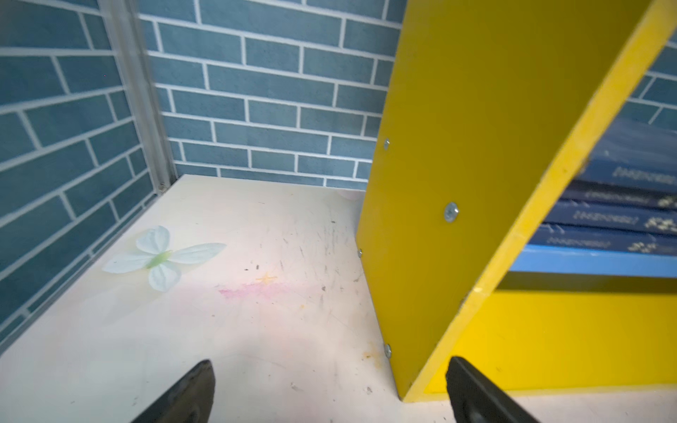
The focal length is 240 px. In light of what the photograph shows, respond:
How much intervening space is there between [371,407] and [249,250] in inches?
8.41

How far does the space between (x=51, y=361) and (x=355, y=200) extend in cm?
40.6

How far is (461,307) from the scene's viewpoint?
0.126m

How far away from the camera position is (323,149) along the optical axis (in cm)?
47.3

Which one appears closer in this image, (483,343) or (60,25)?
(483,343)

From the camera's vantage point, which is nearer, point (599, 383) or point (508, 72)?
point (508, 72)

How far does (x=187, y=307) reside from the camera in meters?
0.234

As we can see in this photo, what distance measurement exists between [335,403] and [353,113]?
420mm

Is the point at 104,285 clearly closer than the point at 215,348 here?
No

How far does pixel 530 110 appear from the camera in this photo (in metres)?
0.095

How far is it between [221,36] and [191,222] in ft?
0.903

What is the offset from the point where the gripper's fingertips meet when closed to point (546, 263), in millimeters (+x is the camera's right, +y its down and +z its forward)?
(104, -37, 19)

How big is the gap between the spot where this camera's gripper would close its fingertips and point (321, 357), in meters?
0.126

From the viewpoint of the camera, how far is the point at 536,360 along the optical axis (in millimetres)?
222

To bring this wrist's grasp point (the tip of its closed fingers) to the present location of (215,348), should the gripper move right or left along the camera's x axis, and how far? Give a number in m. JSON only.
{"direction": "left", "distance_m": 0.097}

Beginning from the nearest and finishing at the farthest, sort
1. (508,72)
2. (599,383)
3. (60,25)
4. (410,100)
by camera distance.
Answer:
(508,72)
(410,100)
(599,383)
(60,25)

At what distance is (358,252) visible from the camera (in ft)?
1.068

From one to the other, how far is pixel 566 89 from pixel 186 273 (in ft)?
1.045

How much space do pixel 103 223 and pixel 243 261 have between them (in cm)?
23.6

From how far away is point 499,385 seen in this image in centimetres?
19.9

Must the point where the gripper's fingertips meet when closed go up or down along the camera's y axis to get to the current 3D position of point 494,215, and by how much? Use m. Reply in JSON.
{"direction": "up", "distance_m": 0.058}

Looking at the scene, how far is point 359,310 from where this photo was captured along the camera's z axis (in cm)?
25.3

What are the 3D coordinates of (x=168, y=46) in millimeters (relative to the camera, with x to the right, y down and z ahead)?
(-250, -269, 370)

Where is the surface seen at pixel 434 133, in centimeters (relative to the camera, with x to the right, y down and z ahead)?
(7.0, -6.1, 15.9)

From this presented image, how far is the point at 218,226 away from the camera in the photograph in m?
0.341

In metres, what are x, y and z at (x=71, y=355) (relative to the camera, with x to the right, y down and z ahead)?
(-0.206, 0.092, 0.189)

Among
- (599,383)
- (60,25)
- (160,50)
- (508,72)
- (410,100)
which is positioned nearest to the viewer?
(508,72)
